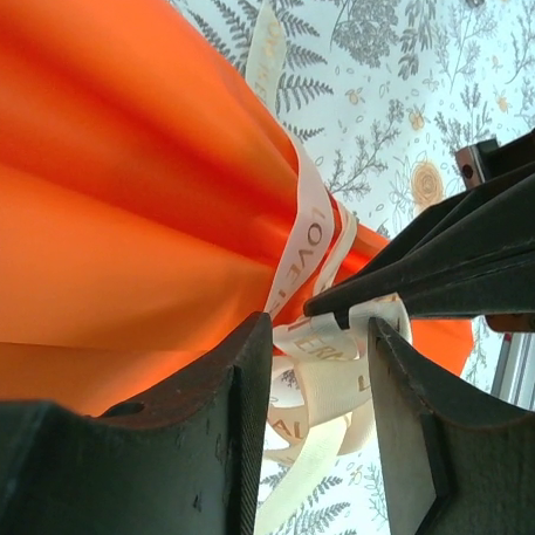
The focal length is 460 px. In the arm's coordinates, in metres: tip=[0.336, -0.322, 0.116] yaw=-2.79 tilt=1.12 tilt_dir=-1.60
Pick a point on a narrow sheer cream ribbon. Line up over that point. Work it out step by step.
Narrow sheer cream ribbon: pixel (331, 426)
Going straight down, the gripper lands at: (299, 324)
Offset right in the picture ≈ 0.017 m
Offset up in the picture ≈ -0.037 m
Picture right, in the arm's axes = (cos(yaw), sin(yaw)) = (cos(-2.79), sin(-2.79)) = (-0.939, -0.344)
Picture up, in the arm's axes = (-sin(yaw), cos(yaw)) = (0.344, -0.939)
Move = offset right × picture right + offset up × picture up = 0.017 × (-0.939, -0.344) + (-0.037) × (0.344, -0.939) = (-0.029, 0.029) m
Goal = tip + move = (0.336, -0.322) + (-0.029, 0.029) = (0.307, -0.293) m
Length of the move = √((-0.029)² + 0.029²) = 0.041 m
Lined up before moving (within 0.02 m)? 0.041 ≥ 0.02, so no
